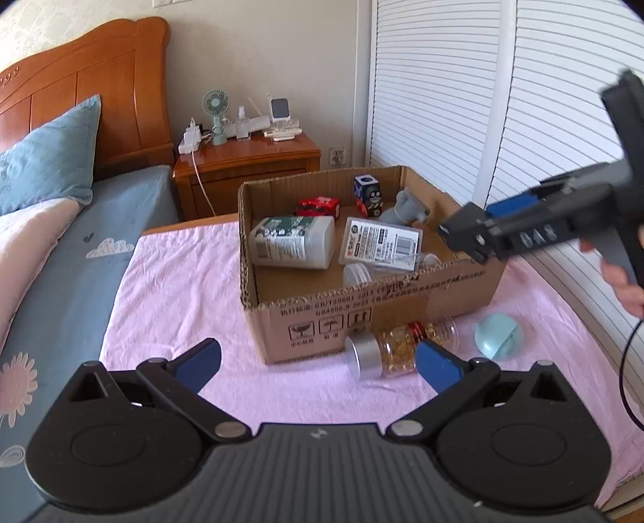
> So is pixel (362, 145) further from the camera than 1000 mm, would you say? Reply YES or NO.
YES
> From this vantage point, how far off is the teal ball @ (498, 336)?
approx. 245 mm
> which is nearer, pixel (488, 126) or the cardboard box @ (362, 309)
the cardboard box @ (362, 309)
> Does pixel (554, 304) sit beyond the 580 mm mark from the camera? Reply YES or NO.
NO
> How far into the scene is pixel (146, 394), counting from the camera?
approx. 79 mm
